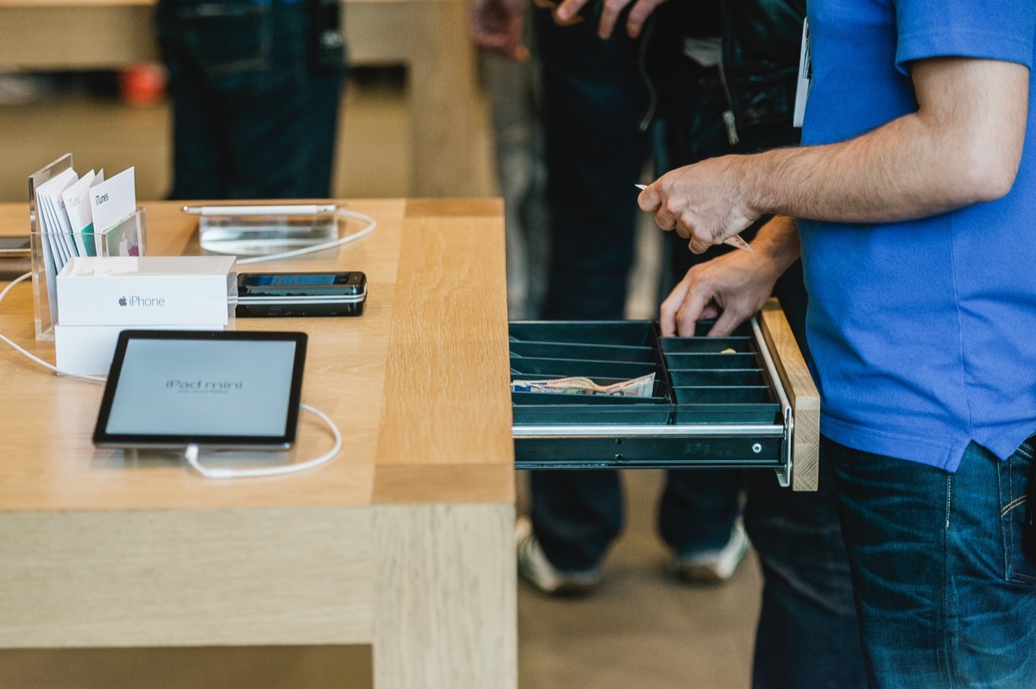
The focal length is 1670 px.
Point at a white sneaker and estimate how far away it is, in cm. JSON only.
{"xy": [546, 569], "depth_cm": 251.0}
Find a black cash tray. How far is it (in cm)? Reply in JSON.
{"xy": [659, 425], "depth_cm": 147.6}
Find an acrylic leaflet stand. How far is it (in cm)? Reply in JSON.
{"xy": [47, 240], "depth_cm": 150.4}
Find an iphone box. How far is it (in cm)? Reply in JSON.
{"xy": [136, 301], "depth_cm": 143.5}
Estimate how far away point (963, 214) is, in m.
1.419
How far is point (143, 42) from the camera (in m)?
2.938
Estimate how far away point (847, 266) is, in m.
1.477
